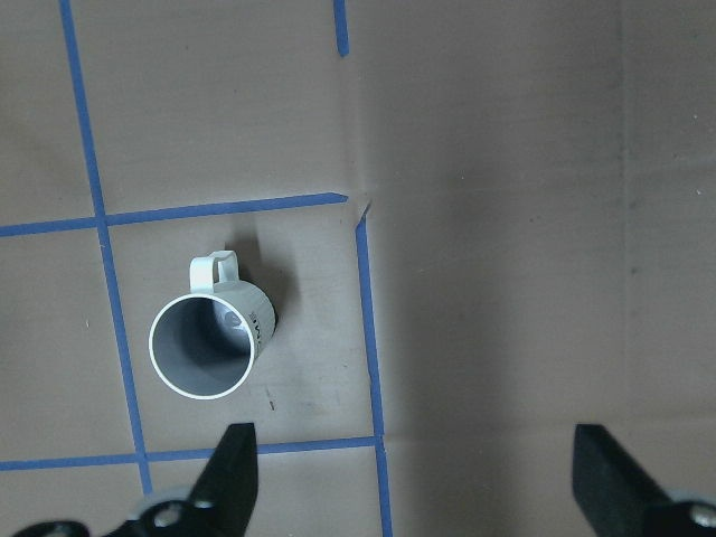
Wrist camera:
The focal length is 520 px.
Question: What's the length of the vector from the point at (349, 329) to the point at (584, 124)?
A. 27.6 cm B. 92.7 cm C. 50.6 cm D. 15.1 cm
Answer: A. 27.6 cm

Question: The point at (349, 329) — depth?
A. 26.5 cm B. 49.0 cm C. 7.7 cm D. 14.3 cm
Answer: B. 49.0 cm

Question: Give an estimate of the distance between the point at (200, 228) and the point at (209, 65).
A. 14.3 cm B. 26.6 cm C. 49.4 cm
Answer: A. 14.3 cm

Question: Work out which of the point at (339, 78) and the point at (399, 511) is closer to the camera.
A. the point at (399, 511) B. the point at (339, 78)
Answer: B. the point at (339, 78)

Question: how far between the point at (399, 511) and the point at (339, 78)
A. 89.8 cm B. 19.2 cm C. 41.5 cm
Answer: C. 41.5 cm

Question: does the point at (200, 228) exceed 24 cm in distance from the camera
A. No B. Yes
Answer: B. Yes

